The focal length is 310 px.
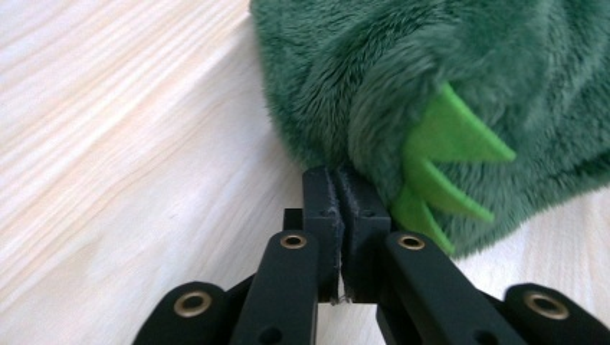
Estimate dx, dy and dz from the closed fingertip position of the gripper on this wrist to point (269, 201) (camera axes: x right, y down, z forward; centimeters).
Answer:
(-2.4, 0.5, 1.9)

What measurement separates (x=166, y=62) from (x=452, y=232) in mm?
154

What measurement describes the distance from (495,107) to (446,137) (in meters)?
0.02

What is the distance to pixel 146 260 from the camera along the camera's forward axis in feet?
0.38

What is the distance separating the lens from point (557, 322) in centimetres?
5.1

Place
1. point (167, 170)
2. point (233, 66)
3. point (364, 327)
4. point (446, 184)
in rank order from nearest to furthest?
point (446, 184)
point (364, 327)
point (167, 170)
point (233, 66)

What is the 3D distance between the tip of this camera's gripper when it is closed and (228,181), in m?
0.05

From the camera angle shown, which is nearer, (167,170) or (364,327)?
(364,327)

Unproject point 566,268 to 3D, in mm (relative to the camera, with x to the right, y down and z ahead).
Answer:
(111, 41, 131)

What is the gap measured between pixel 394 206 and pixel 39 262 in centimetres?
12.7

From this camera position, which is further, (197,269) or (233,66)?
(233,66)

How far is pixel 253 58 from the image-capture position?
0.17 metres

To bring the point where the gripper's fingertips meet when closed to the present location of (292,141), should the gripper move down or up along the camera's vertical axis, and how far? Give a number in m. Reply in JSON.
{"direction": "up", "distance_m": 0.019}

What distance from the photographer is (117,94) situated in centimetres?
15.0

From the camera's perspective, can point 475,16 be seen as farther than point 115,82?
No

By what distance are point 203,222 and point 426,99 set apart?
0.09 meters

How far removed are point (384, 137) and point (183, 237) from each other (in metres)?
0.09

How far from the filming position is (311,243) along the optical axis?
6.9 cm

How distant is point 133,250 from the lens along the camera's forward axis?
0.12 meters

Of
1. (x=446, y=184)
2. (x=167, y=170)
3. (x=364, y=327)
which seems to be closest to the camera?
(x=446, y=184)

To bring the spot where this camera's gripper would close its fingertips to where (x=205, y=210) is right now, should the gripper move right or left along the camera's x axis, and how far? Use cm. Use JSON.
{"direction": "left", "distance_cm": 5.1}

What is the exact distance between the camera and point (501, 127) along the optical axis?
0.09m

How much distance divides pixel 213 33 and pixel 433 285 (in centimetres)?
17.0

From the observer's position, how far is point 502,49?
0.08 metres

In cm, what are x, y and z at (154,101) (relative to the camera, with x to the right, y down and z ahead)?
(-7.2, -3.4, 15.0)

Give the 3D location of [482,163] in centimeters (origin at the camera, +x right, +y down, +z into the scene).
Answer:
(4.5, -0.2, 7.8)

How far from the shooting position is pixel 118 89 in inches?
5.94
